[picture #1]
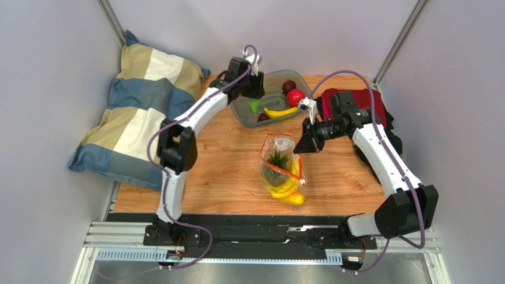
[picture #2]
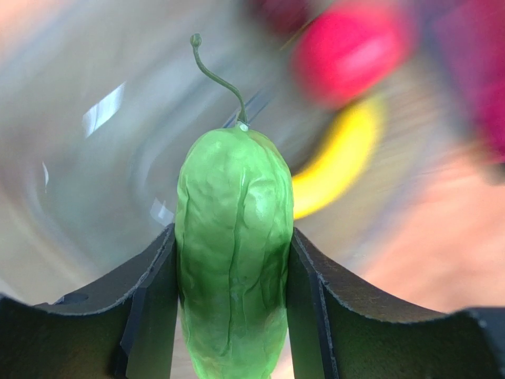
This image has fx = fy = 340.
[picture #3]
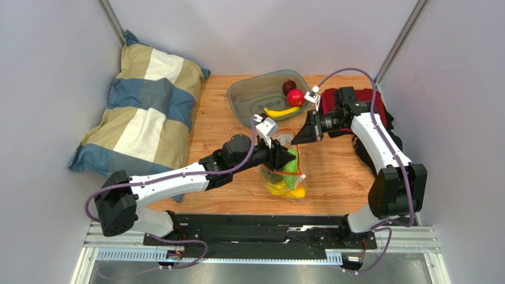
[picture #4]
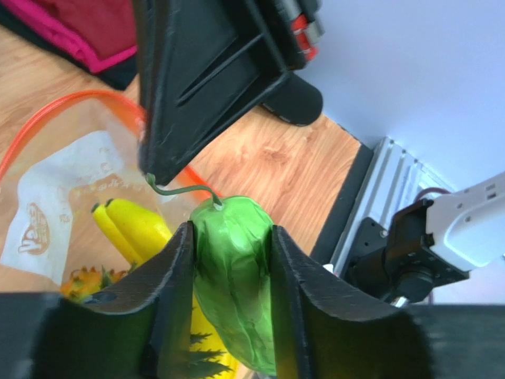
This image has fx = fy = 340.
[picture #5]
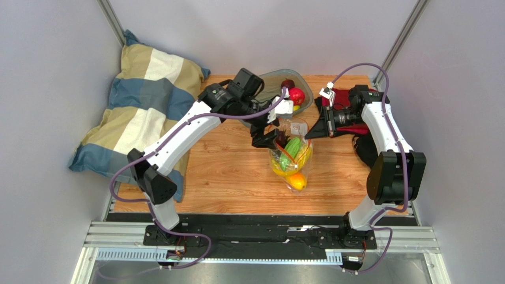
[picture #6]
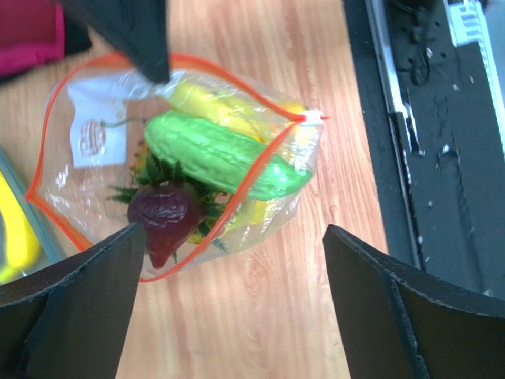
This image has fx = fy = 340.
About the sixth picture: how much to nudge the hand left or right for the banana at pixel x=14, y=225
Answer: left 25.9 centimetres
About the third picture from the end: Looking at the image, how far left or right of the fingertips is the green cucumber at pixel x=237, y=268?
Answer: right 0.1 centimetres
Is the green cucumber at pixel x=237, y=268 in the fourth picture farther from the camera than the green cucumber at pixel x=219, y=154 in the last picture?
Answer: no
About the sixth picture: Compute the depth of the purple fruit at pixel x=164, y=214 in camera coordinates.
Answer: 22.1 centimetres
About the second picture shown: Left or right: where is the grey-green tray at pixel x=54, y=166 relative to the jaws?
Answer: left
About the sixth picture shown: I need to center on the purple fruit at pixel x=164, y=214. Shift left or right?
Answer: left
